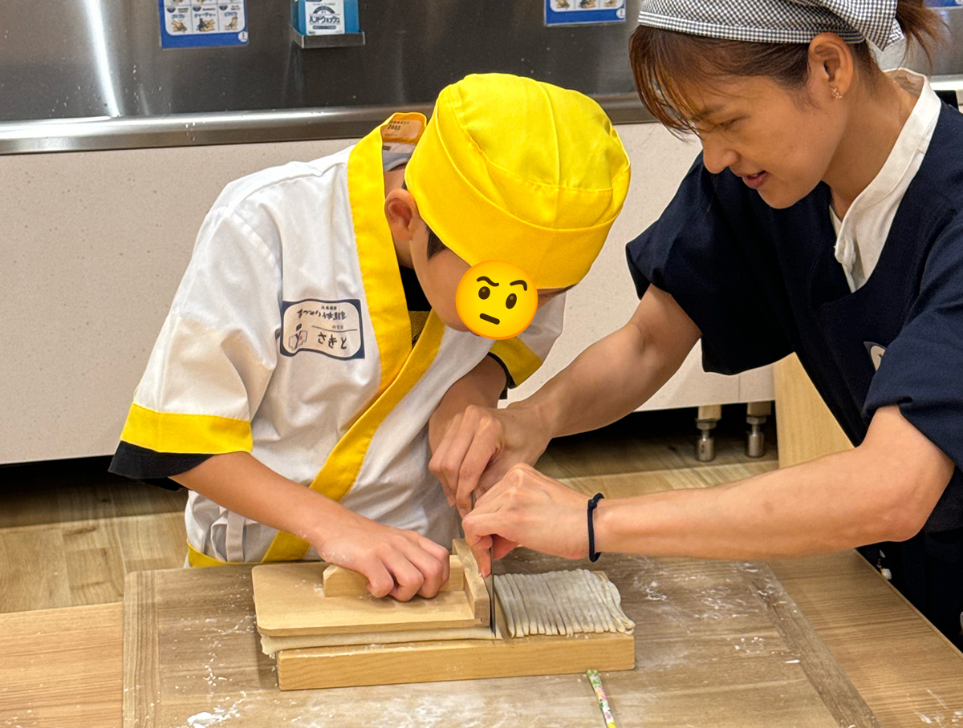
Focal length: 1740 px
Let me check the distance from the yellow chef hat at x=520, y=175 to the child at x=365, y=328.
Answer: about 1.0 feet
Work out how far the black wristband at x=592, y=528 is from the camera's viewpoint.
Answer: about 5.4 feet
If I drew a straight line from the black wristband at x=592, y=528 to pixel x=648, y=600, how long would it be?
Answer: about 0.6 feet
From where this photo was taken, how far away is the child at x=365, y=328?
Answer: about 6.1 feet
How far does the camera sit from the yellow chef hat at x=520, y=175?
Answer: about 5.3 feet
